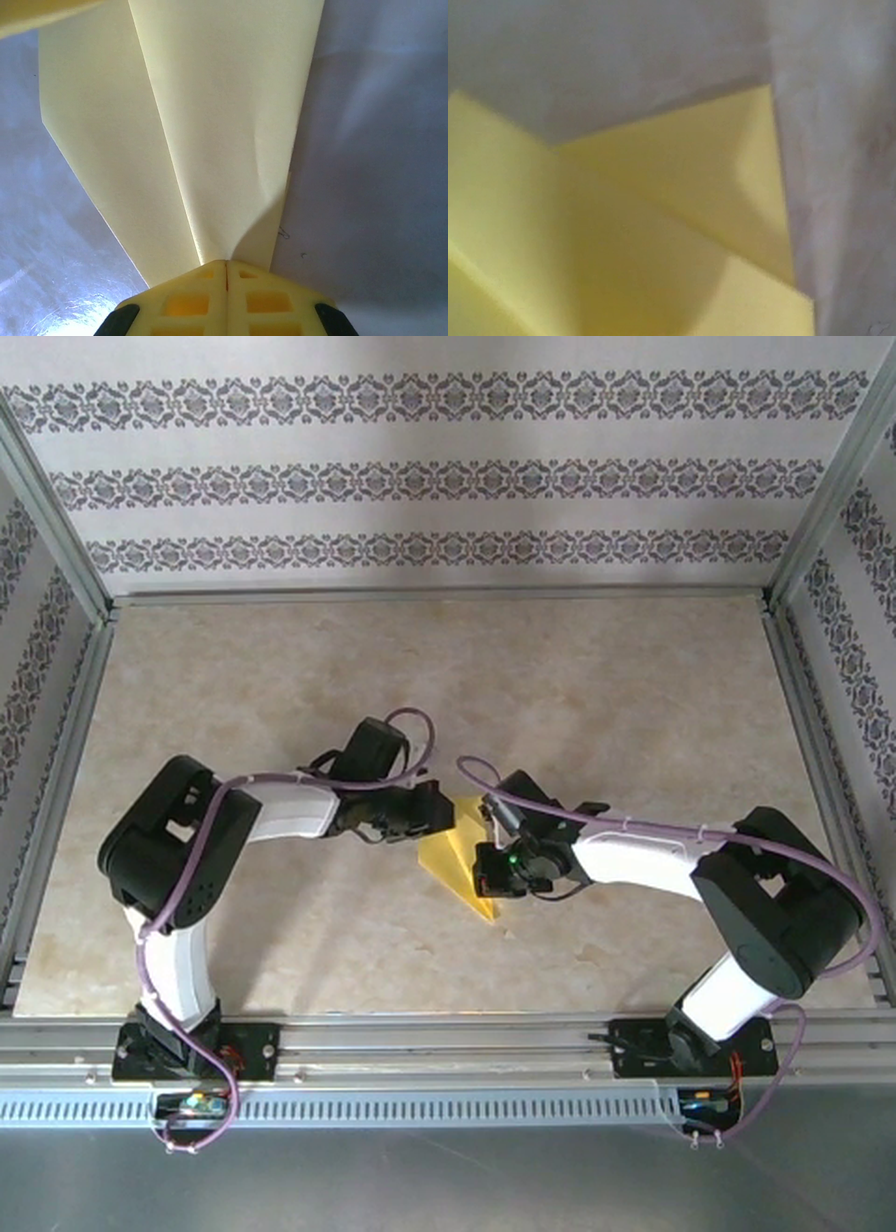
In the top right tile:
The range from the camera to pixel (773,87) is 5 in.
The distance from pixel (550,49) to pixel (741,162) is 2 in.
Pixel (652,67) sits 4 in from the camera.
